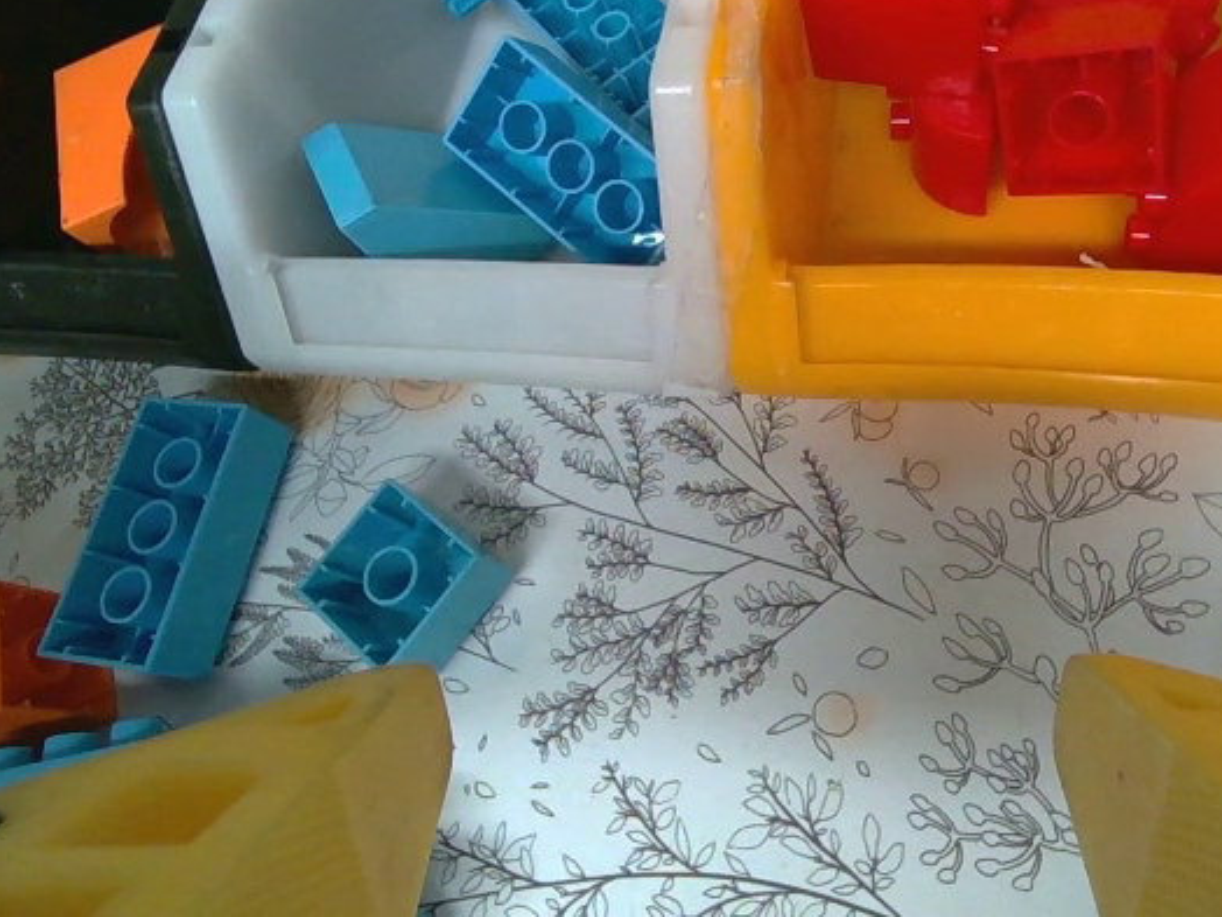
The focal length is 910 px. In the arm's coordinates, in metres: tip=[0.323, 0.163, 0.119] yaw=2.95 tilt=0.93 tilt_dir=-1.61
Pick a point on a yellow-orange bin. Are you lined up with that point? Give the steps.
Yellow-orange bin: at (861, 288)
Spot straight below the gripper: (858, 762)
Gap right in the image ≈ 0.013 m
Gap up in the image ≈ 0.081 m
Image right, in the arm's axes = (cos(yaw), sin(yaw)) = (cos(2.95), sin(2.95)) = (-0.982, 0.190)
Image up, in the arm's axes = (-sin(yaw), cos(yaw)) = (-0.190, -0.982)
Move = gap right × image right + gap up × image up = 0.013 × (-0.982, 0.190) + 0.081 × (-0.190, -0.982) = (-0.028, -0.077) m
Target = tip + move = (0.323, 0.163) + (-0.028, -0.077) = (0.295, 0.086) m
Distance to move = √((-0.028)² + (-0.077)²) = 0.082 m
Lined up (within 0.02 m)? 0.082 ≥ 0.02, so no
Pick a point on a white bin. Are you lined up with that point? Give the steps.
White bin: at (322, 29)
Spot straight below the gripper: (858, 762)
Gap right in the image ≈ -0.111 m
Gap up in the image ≈ 0.164 m
Image right, in the arm's axes = (cos(yaw), sin(yaw)) = (cos(2.95), sin(2.95)) = (-0.982, 0.190)
Image up, in the arm's axes = (-sin(yaw), cos(yaw)) = (-0.190, -0.982)
Move = gap right × image right + gap up × image up = -0.111 × (-0.982, 0.190) + 0.164 × (-0.190, -0.982) = (0.078, -0.182) m
Target = tip + move = (0.323, 0.163) + (0.078, -0.182) = (0.401, -0.019) m
Distance to move = √(0.078² + (-0.182)²) = 0.198 m
Lined up (within 0.02 m)? 0.198 ≥ 0.02, so no
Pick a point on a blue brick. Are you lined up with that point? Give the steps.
Blue brick: at (145, 603)
Spot straight below the gripper: (858, 762)
Gap right in the image ≈ -0.157 m
Gap up in the image ≈ 0.036 m
Image right, in the arm's axes = (cos(yaw), sin(yaw)) = (cos(2.95), sin(2.95)) = (-0.982, 0.190)
Image up, in the arm's axes = (-sin(yaw), cos(yaw)) = (-0.190, -0.982)
Move = gap right × image right + gap up × image up = -0.157 × (-0.982, 0.190) + 0.036 × (-0.190, -0.982) = (0.147, -0.065) m
Target = tip + move = (0.323, 0.163) + (0.147, -0.065) = (0.470, 0.098) m
Distance to move = √(0.147² + (-0.065)²) = 0.161 m
Lined up (within 0.02 m)? 0.161 ≥ 0.02, so no
